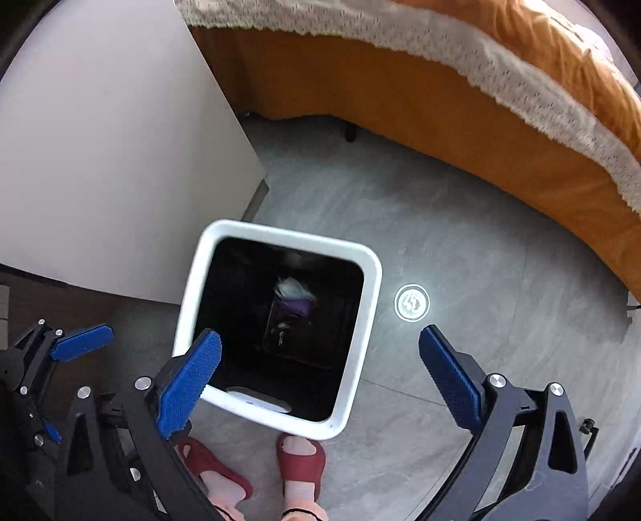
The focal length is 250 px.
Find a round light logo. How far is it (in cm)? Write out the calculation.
Pixel: (412, 301)
Edge pixels: (411, 283), (411, 322)
Span in pixels = 322 - 283 = 39 px
Physical span: about 8.5 cm
Distance from the camera = focal length * physical span / span in pixels = 250 * 8.5 / 39 = 54.5 cm
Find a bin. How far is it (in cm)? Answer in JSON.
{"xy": [370, 305], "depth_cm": 23.1}
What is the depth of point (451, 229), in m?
0.53
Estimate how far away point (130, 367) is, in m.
0.54
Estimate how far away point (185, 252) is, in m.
0.37
